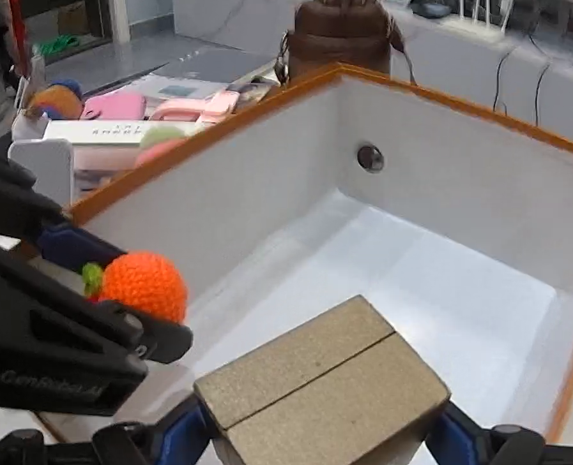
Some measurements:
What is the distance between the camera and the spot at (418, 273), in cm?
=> Looks like 32.6cm.
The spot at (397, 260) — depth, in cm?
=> About 33.8cm.
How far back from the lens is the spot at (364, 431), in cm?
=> 9.9cm.
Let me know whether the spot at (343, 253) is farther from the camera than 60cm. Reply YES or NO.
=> NO
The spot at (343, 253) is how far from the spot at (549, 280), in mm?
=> That's roughly 151mm.
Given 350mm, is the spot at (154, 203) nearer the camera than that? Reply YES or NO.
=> YES
